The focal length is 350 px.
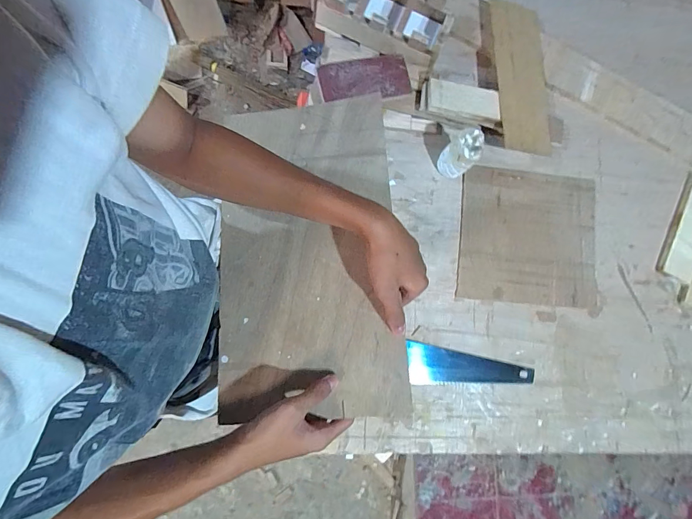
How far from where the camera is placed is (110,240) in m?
0.22

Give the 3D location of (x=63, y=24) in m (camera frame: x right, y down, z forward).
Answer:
(-0.144, -0.119, 0.177)

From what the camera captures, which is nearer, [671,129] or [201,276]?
[201,276]

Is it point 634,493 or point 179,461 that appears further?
point 634,493

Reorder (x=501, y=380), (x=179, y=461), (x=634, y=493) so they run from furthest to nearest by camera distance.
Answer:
(x=634, y=493) > (x=501, y=380) > (x=179, y=461)

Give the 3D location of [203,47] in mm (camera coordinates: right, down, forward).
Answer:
(-588, -876, 1439)

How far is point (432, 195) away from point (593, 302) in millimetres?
422

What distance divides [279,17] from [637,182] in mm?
1418

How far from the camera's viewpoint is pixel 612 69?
842 millimetres

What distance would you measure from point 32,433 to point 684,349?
1.09 m

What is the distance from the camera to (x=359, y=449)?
68.4 centimetres

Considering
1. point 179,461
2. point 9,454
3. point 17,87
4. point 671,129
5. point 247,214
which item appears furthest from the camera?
point 671,129

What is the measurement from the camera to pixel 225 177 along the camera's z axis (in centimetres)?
37.3

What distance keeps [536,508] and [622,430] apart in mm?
734

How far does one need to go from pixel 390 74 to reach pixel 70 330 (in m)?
0.71

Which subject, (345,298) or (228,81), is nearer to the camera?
(345,298)

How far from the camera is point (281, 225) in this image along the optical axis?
1.471 ft

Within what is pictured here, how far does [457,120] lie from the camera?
75.8cm

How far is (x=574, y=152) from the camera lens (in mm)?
805

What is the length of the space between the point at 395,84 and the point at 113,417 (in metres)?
0.72

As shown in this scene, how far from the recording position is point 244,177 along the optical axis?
0.37 metres

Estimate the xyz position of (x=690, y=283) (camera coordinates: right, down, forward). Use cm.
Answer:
(77.4, 5.3, 78.4)

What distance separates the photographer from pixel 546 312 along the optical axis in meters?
0.75
